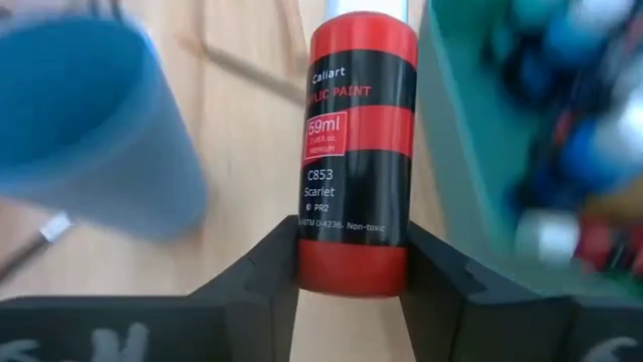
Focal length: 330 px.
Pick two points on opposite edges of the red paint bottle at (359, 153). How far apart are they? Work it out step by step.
True size: about 3.1 cm
Opposite edges: (302, 151), (411, 156)
Size in pixels = sqrt((411 - 302)^2 + (156 - 151)^2) = 109 px
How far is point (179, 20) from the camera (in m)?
0.313
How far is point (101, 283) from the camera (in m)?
0.207
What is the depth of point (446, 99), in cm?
19.1
